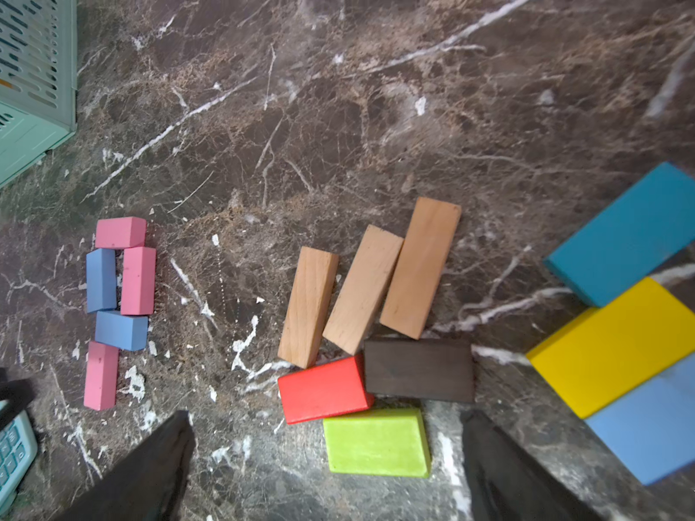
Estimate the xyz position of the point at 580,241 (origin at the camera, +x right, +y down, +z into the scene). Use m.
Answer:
(0.110, -0.009, 0.148)

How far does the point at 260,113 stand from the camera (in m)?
0.245

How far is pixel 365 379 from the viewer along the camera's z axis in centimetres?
18.0

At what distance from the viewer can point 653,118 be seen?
0.508ft

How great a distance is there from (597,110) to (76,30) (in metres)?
0.594

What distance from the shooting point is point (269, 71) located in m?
0.245

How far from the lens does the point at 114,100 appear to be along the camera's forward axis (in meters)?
0.328

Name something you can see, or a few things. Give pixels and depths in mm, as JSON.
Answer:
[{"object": "green block", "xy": [376, 444], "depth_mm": 174}, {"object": "dark brown block", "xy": [419, 370], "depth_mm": 169}]

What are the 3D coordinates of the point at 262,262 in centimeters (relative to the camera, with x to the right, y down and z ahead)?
(-6.9, 0.2, 23.1)

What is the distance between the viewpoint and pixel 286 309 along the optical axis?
0.718 feet

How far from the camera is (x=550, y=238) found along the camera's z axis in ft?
0.540

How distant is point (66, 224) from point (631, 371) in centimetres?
53.3

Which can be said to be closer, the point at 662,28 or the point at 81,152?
the point at 662,28

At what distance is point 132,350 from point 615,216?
1.175 ft

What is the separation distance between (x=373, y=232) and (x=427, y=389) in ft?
0.294

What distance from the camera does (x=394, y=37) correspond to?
0.678 feet

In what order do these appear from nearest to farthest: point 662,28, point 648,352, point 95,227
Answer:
1. point 648,352
2. point 662,28
3. point 95,227

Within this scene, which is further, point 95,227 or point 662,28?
point 95,227
